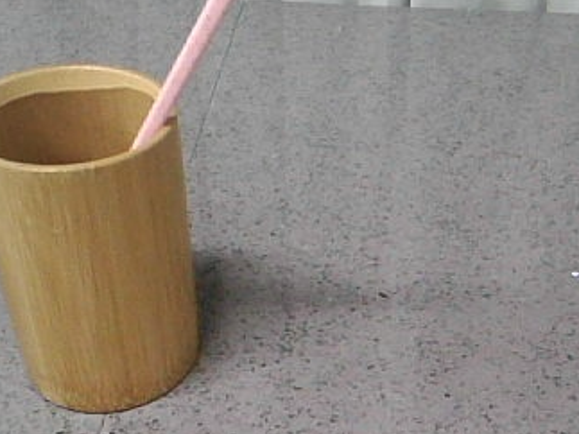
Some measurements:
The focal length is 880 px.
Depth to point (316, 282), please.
0.471m

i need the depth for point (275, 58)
0.680m

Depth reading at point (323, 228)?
0.510m

